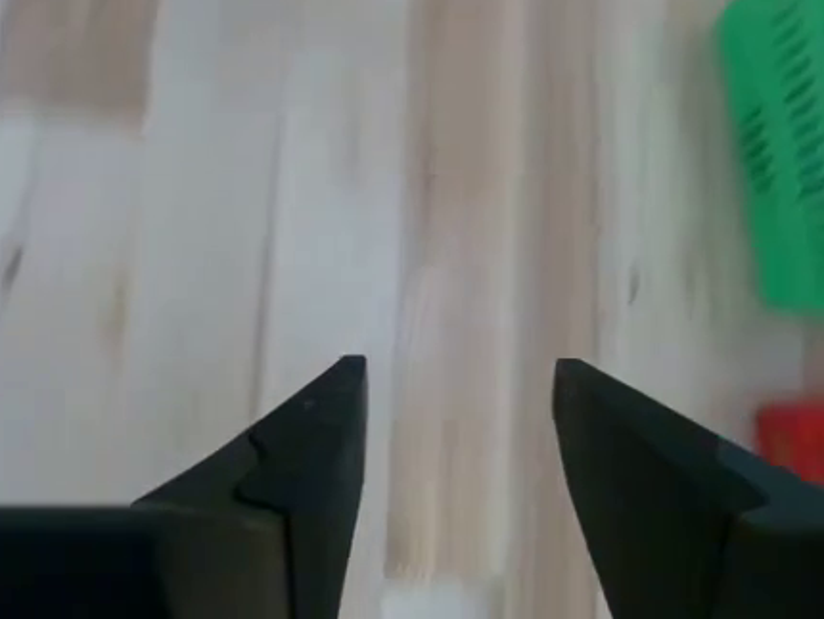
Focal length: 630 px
how far should the hand go to the side and up or down to be in front of the brown strip at 81,4
Give it in inches.

Left 4.5 in / up 2.7 in.

